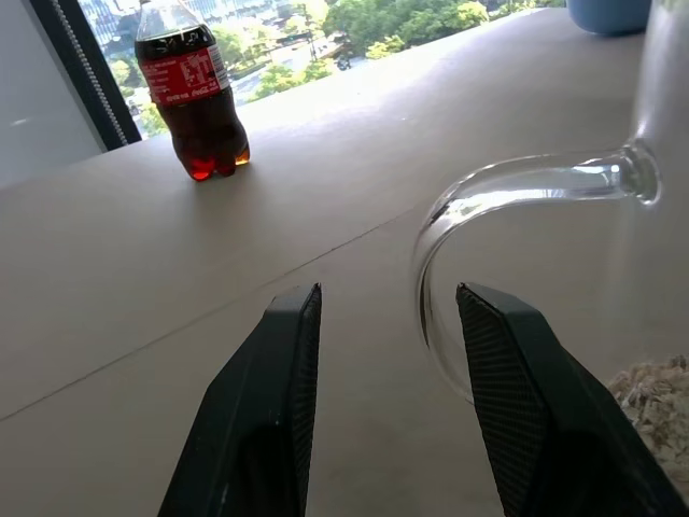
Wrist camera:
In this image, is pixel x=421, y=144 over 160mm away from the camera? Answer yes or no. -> yes
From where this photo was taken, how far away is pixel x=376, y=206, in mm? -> around 254mm
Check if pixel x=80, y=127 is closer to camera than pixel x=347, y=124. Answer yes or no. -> no
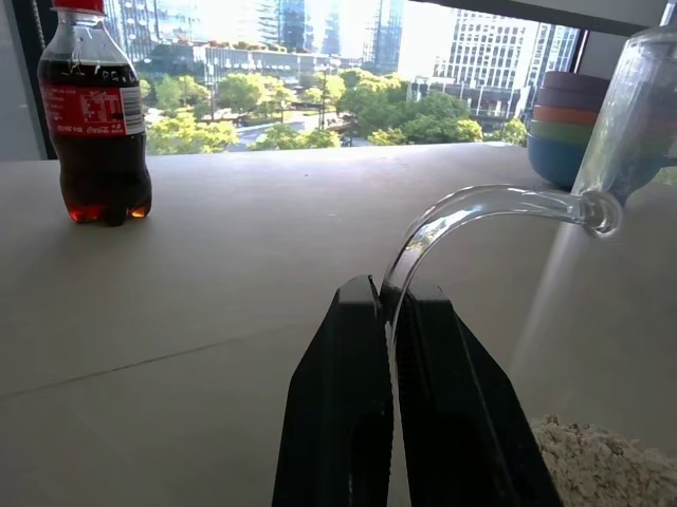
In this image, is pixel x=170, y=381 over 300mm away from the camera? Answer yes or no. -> no
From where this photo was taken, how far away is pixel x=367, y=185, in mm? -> around 436mm
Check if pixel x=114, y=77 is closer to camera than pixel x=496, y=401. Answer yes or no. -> no
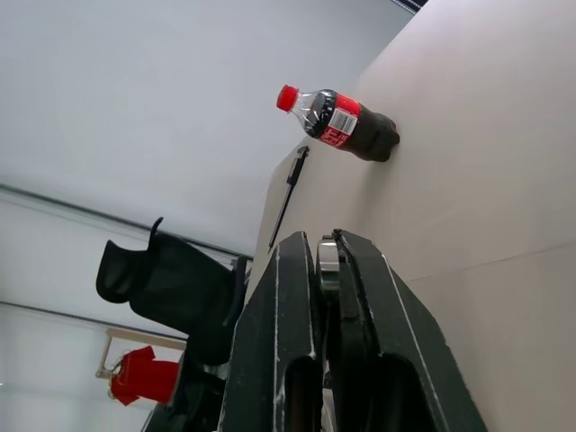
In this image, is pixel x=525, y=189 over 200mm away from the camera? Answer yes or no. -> yes
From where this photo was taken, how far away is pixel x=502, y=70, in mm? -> around 305mm
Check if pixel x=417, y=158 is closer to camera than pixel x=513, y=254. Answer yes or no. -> no
